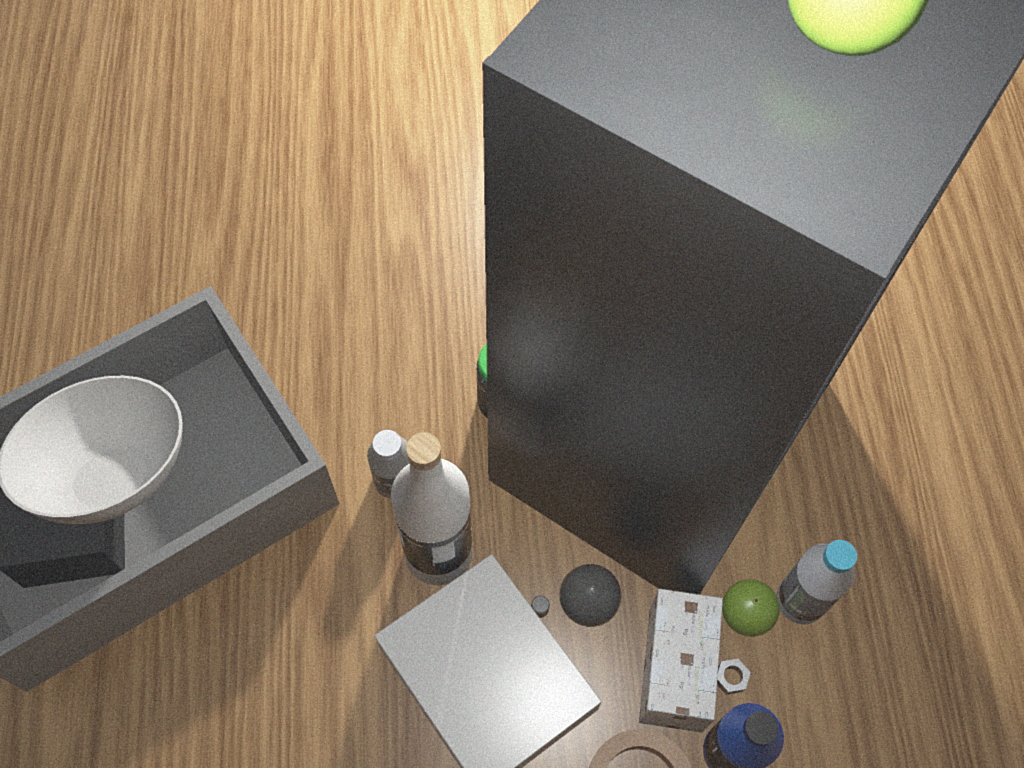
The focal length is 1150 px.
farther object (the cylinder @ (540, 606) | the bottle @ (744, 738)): the cylinder
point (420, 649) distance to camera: 1.2 meters
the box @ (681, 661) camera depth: 1.2 meters
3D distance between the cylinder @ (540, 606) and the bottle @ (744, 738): 0.3 meters
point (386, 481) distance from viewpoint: 1.3 meters
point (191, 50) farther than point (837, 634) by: 0.3 meters
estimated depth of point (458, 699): 1.2 meters
